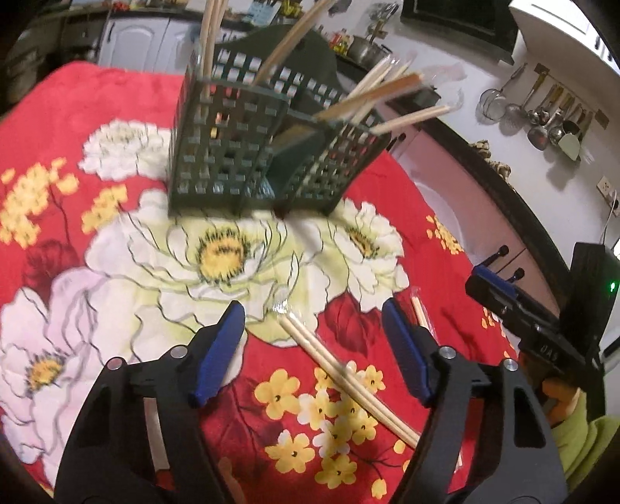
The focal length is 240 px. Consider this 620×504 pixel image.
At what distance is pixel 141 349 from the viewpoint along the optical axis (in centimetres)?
9.4

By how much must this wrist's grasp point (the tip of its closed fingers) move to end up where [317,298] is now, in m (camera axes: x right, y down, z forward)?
(0.006, 0.004, 0.046)

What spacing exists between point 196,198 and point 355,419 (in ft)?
0.64

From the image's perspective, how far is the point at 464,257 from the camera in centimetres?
37.2

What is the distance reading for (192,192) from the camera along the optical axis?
15.9 centimetres

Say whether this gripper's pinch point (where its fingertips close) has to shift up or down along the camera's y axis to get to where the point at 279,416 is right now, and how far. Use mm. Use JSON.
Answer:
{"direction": "down", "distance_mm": 60}

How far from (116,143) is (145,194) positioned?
0.09 metres

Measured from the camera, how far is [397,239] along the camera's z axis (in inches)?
11.36

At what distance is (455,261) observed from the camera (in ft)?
1.16

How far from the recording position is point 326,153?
189 millimetres

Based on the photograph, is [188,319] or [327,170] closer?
[188,319]

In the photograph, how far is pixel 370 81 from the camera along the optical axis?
0.20 meters

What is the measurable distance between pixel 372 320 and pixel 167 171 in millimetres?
220

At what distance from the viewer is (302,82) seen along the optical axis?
18.6 cm

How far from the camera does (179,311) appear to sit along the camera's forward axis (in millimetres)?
119

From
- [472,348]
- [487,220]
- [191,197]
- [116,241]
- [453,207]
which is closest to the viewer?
[116,241]

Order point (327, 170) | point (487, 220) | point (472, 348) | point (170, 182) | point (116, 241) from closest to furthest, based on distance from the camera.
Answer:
point (116, 241), point (170, 182), point (327, 170), point (472, 348), point (487, 220)

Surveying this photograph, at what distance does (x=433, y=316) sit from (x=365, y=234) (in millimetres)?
122

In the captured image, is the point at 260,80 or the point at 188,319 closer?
the point at 188,319

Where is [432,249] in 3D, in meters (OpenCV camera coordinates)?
(0.185, 0.004, 0.329)

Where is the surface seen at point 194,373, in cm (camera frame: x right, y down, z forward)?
(-3.9, 4.2, 6.5)

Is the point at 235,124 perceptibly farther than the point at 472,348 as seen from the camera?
No

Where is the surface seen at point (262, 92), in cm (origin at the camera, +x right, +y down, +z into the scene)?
(-2.8, -9.2, 11.8)

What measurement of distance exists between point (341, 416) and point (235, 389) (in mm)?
69

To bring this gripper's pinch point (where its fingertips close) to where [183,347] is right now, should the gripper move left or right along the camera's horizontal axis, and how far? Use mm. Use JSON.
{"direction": "left", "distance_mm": 47}

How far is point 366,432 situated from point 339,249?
0.16 metres

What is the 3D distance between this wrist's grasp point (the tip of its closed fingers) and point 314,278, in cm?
5.7
